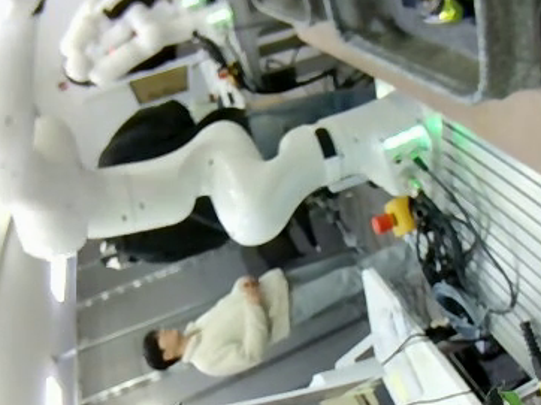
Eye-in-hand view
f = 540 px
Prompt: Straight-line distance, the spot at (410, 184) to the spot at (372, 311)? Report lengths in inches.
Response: ~16.0in

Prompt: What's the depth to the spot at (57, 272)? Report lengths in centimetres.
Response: 419.2cm.

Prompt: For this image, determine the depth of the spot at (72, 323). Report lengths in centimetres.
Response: 404.3cm or so.

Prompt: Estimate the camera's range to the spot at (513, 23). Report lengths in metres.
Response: Depth: 0.345m.

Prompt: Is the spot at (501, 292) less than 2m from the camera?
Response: yes

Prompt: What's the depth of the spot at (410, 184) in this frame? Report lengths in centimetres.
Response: Around 98.4cm.

